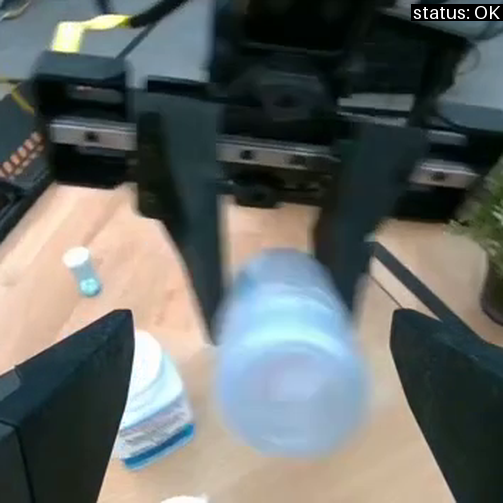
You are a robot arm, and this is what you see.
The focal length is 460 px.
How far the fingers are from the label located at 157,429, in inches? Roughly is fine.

6 inches

